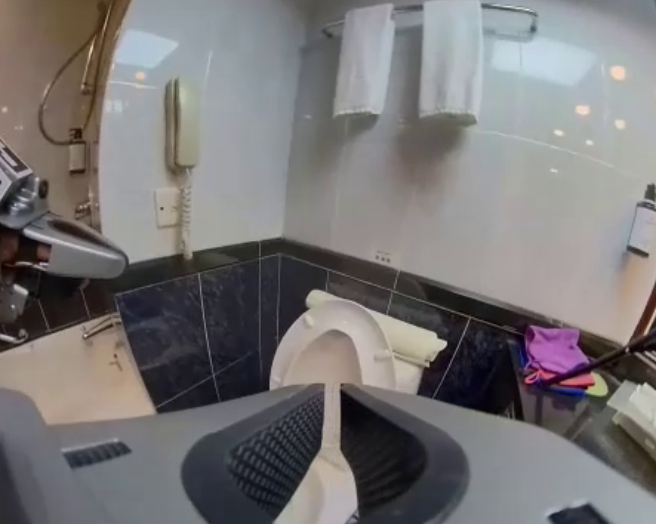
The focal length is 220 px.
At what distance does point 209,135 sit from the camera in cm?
51.5

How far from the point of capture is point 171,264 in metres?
0.522

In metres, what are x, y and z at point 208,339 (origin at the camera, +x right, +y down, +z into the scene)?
(-0.403, 0.257, 0.675)

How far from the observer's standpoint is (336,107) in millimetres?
535

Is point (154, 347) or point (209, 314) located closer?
point (154, 347)

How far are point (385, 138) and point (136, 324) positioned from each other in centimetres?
83.5

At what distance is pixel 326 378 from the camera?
559mm

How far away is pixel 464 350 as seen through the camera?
21.89 inches

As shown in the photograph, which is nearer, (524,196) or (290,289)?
(524,196)

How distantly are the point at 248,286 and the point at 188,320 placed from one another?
0.236m

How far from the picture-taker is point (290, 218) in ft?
2.680

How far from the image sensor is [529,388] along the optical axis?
12.44 inches

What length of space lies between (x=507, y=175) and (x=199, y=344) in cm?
99.7

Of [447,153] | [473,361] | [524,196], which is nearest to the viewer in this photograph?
[524,196]

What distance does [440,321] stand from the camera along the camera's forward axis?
585mm

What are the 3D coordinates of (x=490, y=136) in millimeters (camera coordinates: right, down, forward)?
(390, -308, 431)

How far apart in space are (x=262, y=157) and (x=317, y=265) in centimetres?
40.8

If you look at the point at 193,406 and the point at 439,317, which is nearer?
the point at 439,317

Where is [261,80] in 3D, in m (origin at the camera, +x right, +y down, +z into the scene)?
(-0.208, -0.563, 0.577)

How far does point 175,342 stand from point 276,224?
52.1 cm

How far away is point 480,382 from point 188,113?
1.034 m

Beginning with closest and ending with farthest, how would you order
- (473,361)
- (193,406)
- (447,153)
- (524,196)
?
(524,196)
(447,153)
(473,361)
(193,406)

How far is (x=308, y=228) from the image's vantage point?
0.781 m
